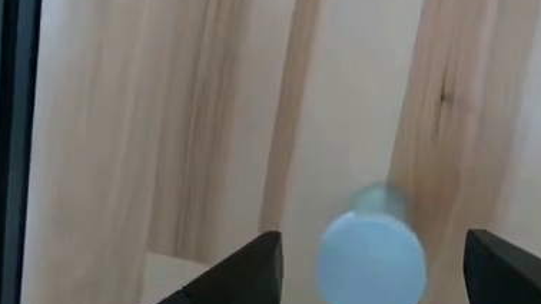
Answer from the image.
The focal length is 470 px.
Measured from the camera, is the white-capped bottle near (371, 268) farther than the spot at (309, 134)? No
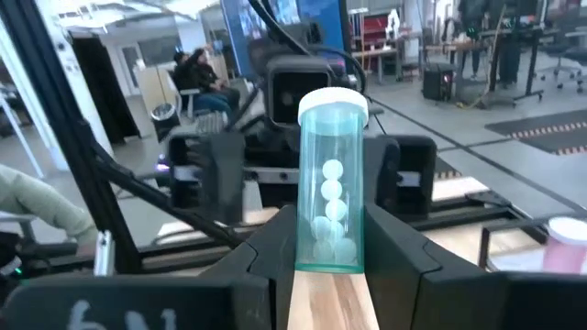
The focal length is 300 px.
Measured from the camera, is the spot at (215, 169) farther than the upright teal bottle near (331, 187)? Yes
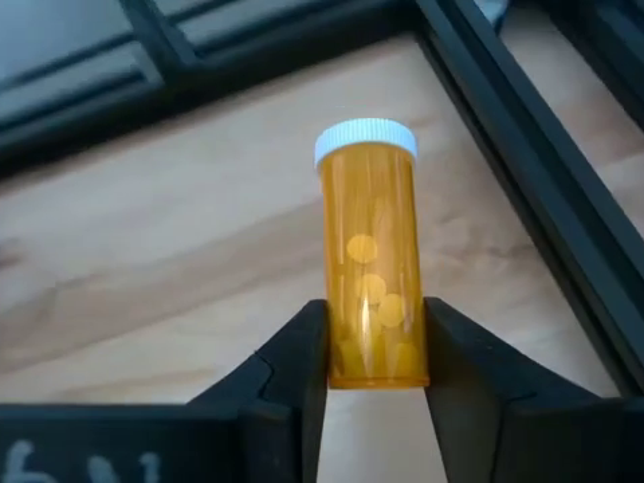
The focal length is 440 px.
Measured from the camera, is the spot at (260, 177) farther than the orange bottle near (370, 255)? Yes
